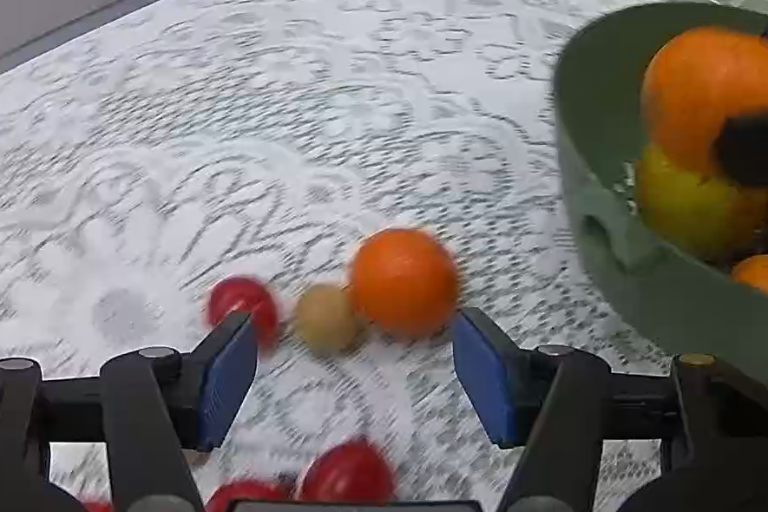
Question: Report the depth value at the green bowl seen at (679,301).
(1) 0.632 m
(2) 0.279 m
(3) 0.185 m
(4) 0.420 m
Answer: 3

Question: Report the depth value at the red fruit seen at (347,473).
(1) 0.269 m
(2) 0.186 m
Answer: 2

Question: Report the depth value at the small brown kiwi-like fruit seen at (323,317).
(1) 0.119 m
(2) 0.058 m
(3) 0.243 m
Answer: 3

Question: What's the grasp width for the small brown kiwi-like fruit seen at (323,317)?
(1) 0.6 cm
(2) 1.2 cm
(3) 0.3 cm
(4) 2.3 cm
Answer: 4

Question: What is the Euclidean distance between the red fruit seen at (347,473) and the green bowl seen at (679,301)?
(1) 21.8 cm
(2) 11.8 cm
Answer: 2

